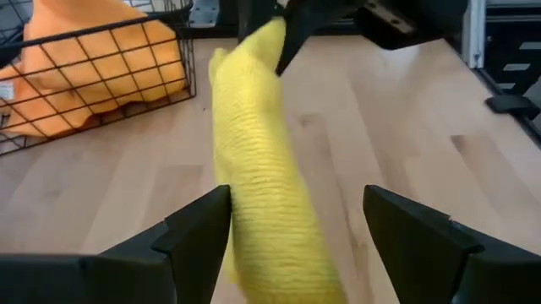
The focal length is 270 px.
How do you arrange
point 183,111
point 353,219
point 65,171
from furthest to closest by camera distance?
point 183,111 > point 65,171 > point 353,219

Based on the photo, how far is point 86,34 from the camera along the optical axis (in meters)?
0.252

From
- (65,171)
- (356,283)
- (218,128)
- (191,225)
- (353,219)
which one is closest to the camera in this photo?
(191,225)

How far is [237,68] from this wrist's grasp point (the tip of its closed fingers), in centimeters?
6.4

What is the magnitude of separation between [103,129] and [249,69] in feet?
0.982

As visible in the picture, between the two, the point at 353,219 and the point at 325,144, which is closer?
the point at 353,219

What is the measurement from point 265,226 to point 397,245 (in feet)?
0.136

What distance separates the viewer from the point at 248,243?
9.4 centimetres

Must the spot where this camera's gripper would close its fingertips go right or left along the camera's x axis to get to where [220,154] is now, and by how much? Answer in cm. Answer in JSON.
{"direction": "left", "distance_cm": 3.2}

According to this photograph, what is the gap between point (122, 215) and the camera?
0.262 m

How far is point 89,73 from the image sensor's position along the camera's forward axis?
0.981 feet

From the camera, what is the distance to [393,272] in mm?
86

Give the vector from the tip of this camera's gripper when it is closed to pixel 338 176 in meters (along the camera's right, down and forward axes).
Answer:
(0.059, 0.003, 0.177)

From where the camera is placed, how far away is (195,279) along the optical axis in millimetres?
72

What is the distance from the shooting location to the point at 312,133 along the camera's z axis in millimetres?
328

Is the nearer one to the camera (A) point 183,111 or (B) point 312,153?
(B) point 312,153

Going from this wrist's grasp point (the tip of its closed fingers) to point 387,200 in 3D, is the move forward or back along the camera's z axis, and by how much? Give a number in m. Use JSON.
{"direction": "back", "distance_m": 0.022}

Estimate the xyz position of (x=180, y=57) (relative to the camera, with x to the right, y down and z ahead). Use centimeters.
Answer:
(-11.9, -12.6, 35.1)

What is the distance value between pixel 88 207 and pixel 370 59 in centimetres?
42.8

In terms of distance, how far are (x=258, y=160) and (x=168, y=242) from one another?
0.047m

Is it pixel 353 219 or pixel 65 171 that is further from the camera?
pixel 65 171

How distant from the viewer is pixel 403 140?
1.041ft

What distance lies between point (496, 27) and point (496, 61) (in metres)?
0.070

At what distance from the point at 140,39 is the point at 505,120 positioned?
45.1cm

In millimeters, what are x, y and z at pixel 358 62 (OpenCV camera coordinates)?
(135, -146, 428)

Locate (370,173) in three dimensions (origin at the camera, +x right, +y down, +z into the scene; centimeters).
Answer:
(10.3, 2.0, 28.7)

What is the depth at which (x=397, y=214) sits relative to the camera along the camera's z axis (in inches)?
3.21
